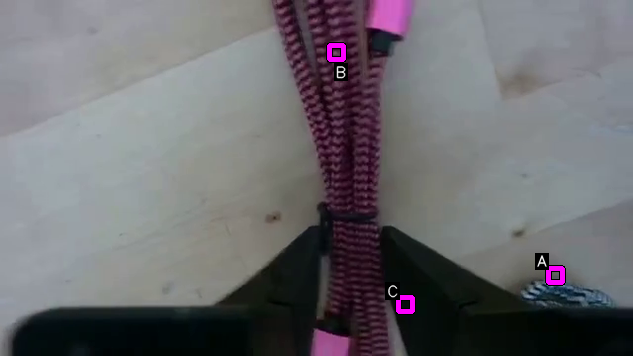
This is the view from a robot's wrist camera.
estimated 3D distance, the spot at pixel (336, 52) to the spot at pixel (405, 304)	2.7 inches
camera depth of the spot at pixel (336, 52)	3.3 inches
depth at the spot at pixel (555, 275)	4.1 inches
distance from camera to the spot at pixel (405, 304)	3.2 inches
